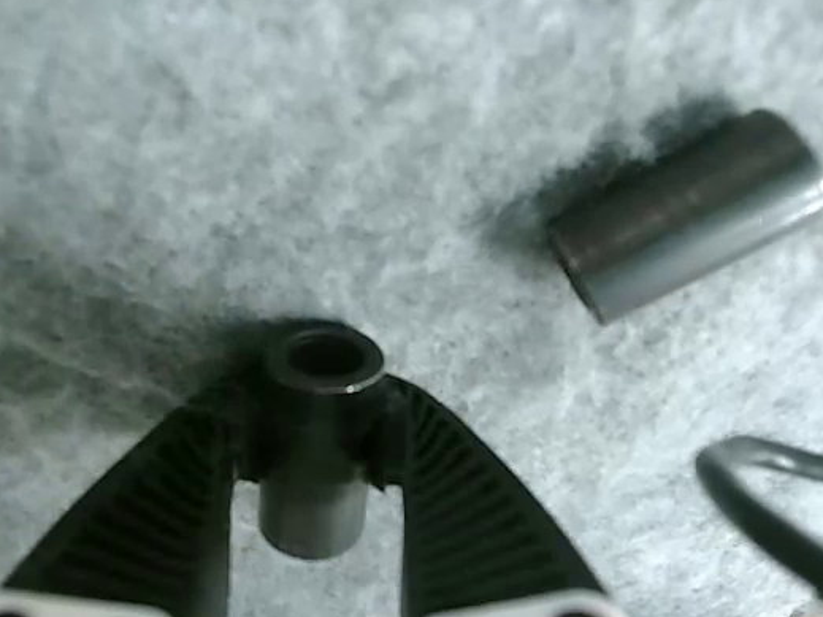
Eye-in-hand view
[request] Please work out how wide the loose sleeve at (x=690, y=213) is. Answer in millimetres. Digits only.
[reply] 17
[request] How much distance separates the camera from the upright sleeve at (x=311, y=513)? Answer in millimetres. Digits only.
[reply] 108
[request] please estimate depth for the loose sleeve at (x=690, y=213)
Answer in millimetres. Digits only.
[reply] 94
